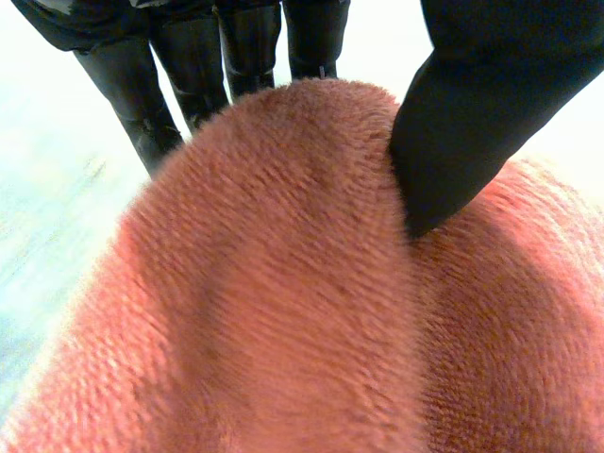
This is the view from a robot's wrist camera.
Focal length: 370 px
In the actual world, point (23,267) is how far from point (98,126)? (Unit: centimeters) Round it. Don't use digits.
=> twenty-one centimetres
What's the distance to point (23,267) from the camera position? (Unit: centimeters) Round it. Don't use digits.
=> forty-seven centimetres
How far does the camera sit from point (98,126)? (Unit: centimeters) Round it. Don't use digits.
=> fifty centimetres
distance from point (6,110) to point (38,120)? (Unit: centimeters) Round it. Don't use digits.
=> four centimetres
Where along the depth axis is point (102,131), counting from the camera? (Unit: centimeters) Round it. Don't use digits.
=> fifty centimetres
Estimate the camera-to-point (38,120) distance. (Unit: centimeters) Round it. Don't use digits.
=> forty-eight centimetres
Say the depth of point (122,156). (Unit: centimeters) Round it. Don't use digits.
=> fifty-one centimetres
